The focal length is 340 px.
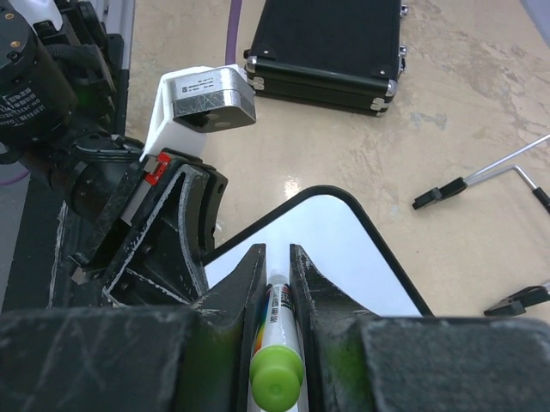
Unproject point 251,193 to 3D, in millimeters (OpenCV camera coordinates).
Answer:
(-39, -23, 433)

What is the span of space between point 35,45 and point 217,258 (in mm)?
161

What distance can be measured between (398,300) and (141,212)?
0.521ft

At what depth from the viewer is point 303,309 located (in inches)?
3.30

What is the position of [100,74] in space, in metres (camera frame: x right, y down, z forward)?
(-0.156, -0.118, 0.286)

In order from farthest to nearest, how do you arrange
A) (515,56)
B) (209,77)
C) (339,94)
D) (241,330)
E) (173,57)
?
(515,56)
(173,57)
(339,94)
(209,77)
(241,330)

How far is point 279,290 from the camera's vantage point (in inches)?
4.85

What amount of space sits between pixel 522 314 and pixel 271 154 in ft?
1.183

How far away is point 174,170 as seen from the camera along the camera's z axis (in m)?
0.199

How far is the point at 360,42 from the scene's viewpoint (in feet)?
1.546

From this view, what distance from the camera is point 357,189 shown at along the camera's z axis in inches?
17.42

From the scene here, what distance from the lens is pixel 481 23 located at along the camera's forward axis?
23.21 inches

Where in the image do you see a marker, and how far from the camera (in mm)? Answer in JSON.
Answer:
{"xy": [275, 321], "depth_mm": 94}

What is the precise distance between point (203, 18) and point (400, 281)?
54.8 centimetres

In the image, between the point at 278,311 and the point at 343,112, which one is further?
the point at 343,112

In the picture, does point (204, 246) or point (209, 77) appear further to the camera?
point (204, 246)

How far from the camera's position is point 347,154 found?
1.520 feet

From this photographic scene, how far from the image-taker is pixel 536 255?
41.7 cm
